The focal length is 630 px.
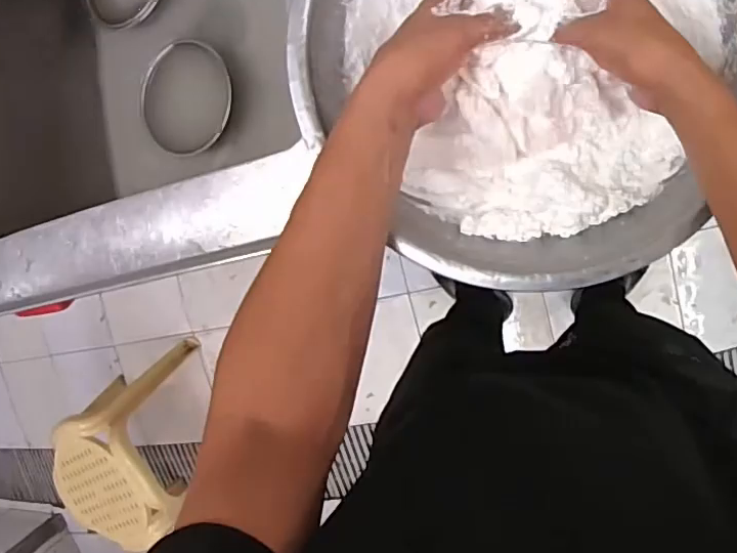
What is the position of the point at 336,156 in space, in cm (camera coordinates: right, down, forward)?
(-2.2, -7.6, 40.7)

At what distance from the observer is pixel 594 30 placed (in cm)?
38.7

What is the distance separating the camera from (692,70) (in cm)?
34.9

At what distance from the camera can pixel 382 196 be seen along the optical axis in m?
0.42

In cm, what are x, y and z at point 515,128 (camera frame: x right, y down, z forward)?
(10.8, -11.1, 45.2)

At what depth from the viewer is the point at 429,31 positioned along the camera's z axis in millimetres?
405

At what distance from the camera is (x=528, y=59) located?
448 millimetres

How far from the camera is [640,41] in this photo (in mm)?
369

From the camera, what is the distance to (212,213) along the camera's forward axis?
2.036 feet

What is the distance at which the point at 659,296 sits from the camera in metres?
1.35

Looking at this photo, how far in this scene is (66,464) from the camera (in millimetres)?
1313

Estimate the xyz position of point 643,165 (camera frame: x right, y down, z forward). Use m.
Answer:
(0.224, -0.090, 0.476)
